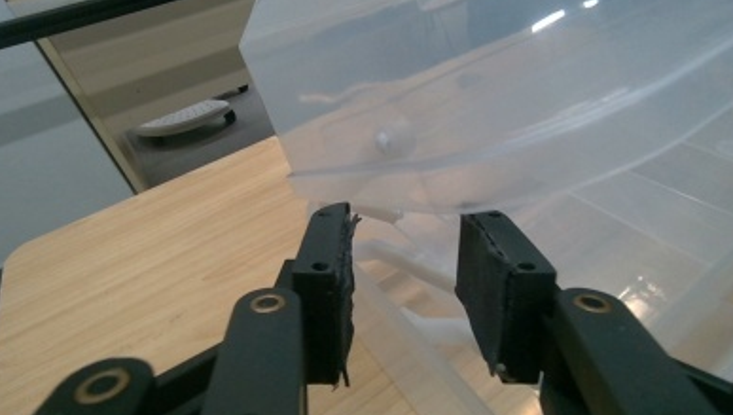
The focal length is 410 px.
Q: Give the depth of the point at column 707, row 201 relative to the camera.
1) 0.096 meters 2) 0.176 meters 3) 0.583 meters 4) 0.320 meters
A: 4
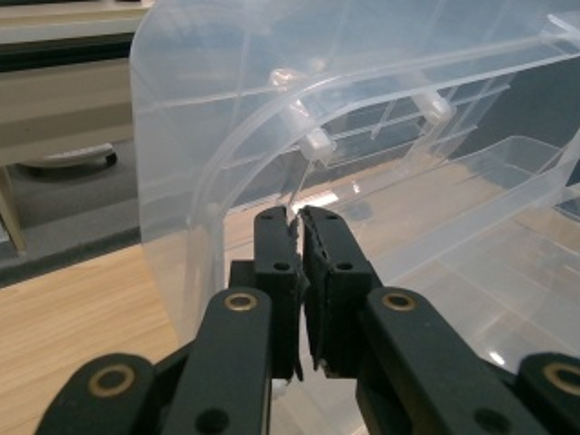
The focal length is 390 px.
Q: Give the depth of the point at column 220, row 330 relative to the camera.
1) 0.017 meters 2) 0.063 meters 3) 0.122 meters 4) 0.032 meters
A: 2
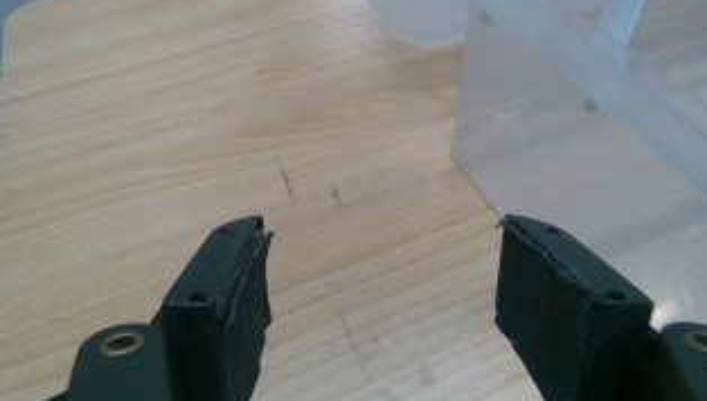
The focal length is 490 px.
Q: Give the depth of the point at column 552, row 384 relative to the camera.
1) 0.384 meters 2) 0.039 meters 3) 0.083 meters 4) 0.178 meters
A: 3
